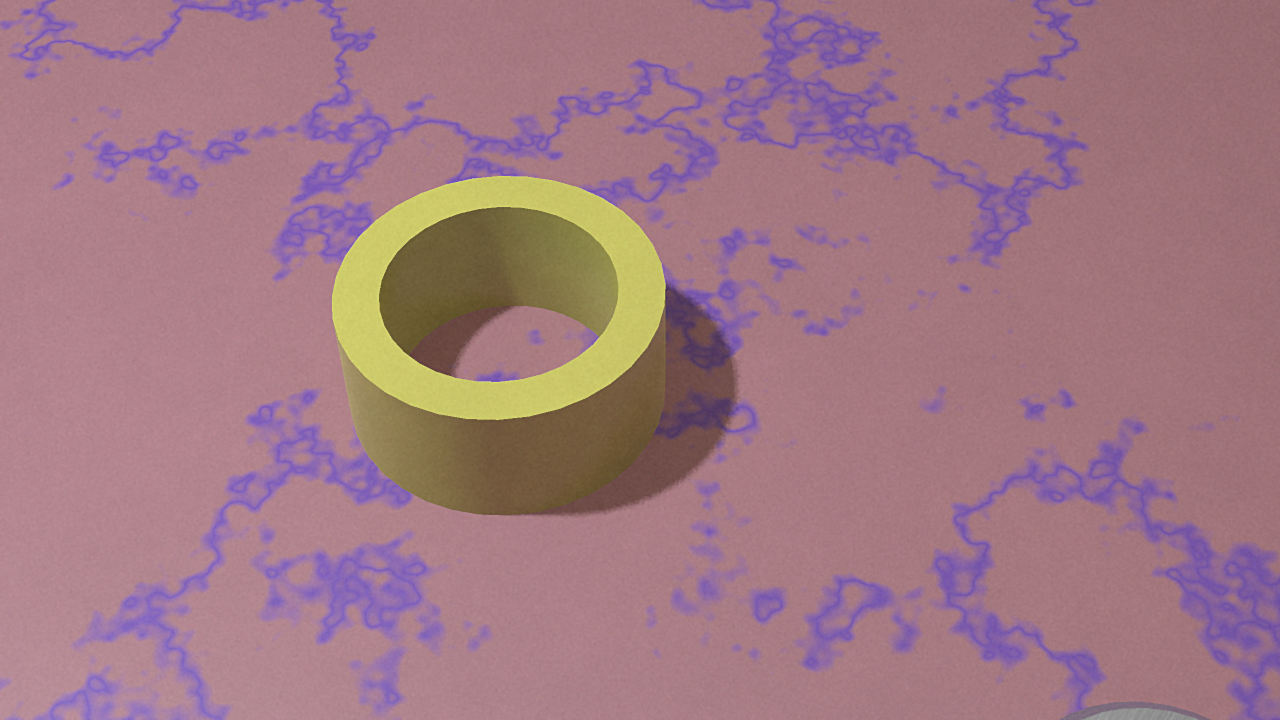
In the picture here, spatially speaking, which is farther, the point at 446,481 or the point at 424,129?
the point at 424,129

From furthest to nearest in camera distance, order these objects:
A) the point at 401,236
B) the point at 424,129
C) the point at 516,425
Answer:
the point at 424,129
the point at 401,236
the point at 516,425

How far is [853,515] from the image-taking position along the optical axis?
23.45 inches

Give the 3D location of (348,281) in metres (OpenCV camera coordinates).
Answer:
(-0.093, -0.025, 0.599)

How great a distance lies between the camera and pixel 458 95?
0.730 m

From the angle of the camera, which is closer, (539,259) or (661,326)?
(661,326)

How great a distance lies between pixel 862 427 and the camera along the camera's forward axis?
0.619 meters

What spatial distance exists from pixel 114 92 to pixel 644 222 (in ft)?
0.720

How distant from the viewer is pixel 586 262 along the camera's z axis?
62.4cm

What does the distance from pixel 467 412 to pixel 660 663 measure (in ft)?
0.310

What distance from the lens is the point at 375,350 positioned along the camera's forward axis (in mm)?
579

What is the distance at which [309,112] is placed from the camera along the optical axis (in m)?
0.724

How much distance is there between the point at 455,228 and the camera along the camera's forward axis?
2.042 feet

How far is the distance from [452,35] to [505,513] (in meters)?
0.241

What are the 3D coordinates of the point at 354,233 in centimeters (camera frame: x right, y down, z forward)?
(-10.3, -4.6, 68.1)

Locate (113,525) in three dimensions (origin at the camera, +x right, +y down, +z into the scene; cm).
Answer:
(-16.7, 5.3, 59.6)

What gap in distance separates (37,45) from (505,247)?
245mm

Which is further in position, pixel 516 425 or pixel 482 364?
pixel 482 364

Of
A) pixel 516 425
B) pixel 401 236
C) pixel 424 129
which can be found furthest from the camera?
pixel 424 129

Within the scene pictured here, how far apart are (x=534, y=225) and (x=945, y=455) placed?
155 mm

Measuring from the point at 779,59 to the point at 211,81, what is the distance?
0.224 meters

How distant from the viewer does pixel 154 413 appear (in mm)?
626

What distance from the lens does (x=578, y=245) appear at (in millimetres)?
621
